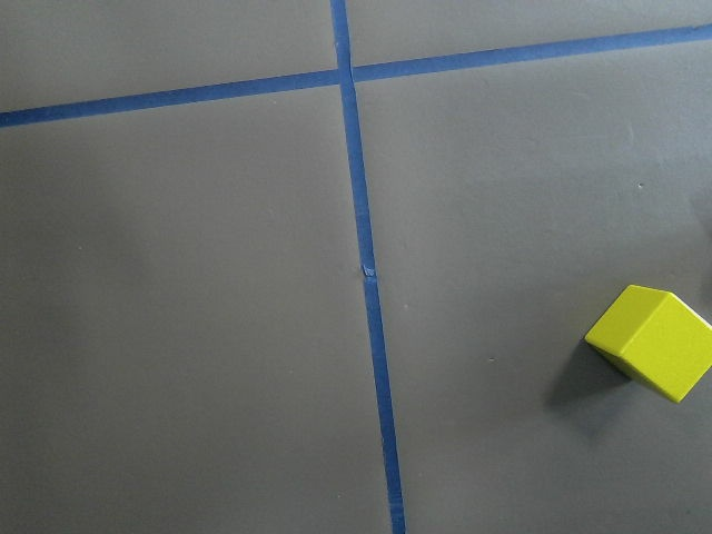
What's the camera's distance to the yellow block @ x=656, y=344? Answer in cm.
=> 30.9 cm
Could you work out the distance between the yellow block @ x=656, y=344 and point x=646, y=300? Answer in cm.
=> 2.9 cm
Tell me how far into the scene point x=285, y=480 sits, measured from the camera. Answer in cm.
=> 36.6 cm
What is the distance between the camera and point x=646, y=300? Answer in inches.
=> 12.7 in
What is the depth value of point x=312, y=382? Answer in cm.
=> 36.1 cm
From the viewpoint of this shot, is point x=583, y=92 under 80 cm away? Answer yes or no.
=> Yes
